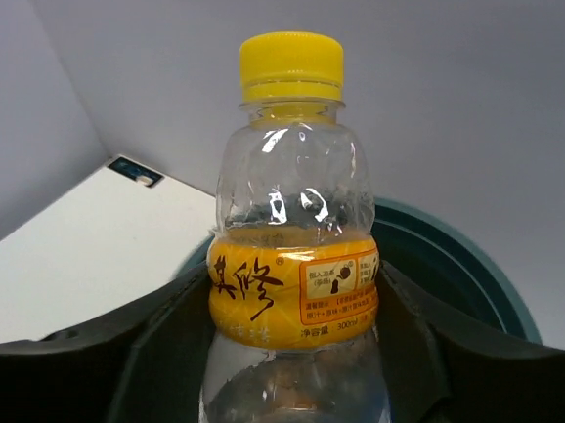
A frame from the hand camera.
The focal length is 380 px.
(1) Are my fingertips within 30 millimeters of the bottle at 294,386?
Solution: no
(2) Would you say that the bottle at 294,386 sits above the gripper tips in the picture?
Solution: no
